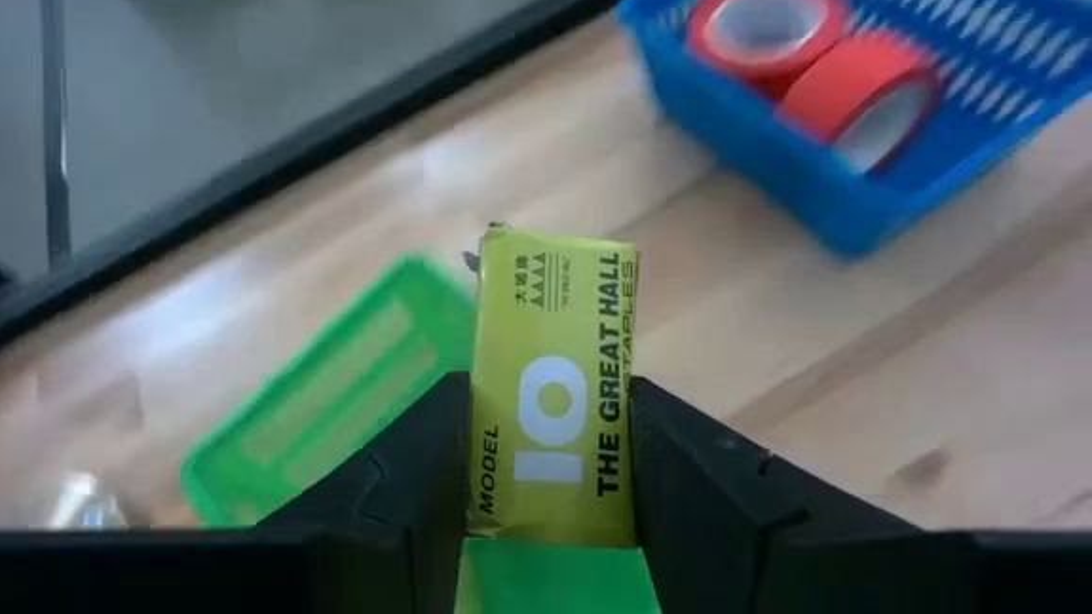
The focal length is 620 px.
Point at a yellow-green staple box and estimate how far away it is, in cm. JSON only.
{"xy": [549, 481], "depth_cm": 9.4}
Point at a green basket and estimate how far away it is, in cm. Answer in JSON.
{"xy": [394, 345], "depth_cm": 24.5}
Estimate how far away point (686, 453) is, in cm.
7.5
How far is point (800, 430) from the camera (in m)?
0.226
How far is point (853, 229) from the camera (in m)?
0.227
